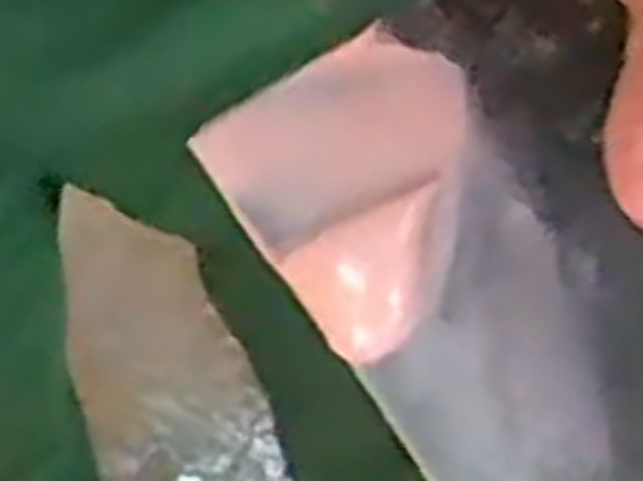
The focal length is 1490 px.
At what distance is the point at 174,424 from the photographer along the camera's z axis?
127.4 cm

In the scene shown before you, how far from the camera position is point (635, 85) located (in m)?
0.275

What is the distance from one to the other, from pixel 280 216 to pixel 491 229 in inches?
1.69

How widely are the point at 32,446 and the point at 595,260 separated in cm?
49.3

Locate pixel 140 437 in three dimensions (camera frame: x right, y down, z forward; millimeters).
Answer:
(-152, 166, 1273)

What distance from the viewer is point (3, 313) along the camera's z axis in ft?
2.147

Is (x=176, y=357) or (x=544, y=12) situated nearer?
(x=544, y=12)

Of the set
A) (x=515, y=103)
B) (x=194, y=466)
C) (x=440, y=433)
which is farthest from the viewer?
(x=194, y=466)

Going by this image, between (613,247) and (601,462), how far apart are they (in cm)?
4.2

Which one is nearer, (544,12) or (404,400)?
(404,400)

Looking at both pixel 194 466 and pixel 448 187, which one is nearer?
pixel 448 187

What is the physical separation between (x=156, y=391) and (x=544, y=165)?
102.6cm

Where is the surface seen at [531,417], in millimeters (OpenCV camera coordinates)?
(38, 32, 267)

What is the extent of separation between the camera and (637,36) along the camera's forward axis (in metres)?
0.278

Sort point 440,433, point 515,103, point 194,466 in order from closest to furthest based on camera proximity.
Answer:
point 440,433 → point 515,103 → point 194,466

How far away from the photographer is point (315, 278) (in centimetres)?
28.9

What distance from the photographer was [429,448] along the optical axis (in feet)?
0.882

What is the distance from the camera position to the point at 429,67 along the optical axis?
11.90 inches

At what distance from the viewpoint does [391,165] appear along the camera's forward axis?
0.295 m

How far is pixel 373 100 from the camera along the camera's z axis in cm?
30.3

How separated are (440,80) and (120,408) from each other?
1.014 metres

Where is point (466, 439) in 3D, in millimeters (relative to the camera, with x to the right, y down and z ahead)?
(26, 36, 266)

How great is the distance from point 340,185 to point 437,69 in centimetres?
3.1
